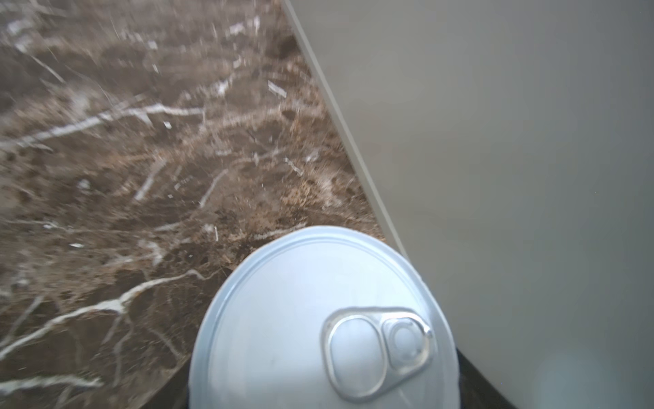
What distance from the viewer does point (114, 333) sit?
0.546ft

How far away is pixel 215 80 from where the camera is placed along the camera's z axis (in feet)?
0.840

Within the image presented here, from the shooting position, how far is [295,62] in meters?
0.284

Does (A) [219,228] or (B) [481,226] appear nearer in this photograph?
(B) [481,226]

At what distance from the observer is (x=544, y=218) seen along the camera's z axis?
0.366 ft

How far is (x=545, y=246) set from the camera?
0.115 m

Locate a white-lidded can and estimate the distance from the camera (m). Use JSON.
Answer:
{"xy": [322, 319], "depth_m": 0.074}

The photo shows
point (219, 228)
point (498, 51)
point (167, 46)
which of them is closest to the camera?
point (498, 51)

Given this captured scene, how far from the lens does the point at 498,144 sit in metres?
0.119

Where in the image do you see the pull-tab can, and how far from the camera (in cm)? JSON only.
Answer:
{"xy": [301, 336], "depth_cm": 7.1}

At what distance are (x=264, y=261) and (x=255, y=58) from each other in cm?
27.6

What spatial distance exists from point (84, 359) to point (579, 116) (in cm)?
30.5

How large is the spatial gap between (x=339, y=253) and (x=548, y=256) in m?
0.113

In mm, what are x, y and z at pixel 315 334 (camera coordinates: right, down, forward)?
(-3, 38, 72)

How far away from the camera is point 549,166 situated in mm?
103

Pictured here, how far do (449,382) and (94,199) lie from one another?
0.271 metres

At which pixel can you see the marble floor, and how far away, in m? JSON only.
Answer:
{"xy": [105, 177], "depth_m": 0.203}

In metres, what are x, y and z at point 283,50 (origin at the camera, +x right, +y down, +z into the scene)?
(-0.051, -0.180, 0.287)

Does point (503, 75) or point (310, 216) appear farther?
point (310, 216)

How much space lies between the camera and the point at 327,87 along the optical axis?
0.269 meters
